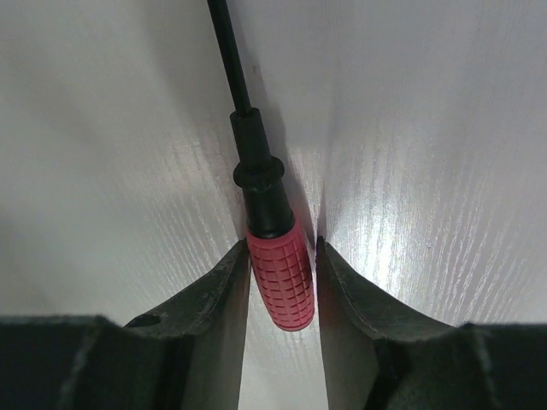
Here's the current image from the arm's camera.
Say how far the screwdriver at pixel (279, 286) is from the surface at (439, 45).
(A) 0.093 metres
(B) 0.206 metres
(C) 0.139 metres
(D) 0.306 metres
A
Say how far the surface at (41, 110) is from the surface at (140, 49).
(A) 0.125 metres
(B) 0.059 metres
(C) 0.086 metres
(D) 0.041 metres
D
Say how far the surface at (502, 202) is from the surface at (268, 41).
(A) 0.241 metres
(B) 0.100 metres
(C) 0.155 metres
(D) 0.374 metres
B
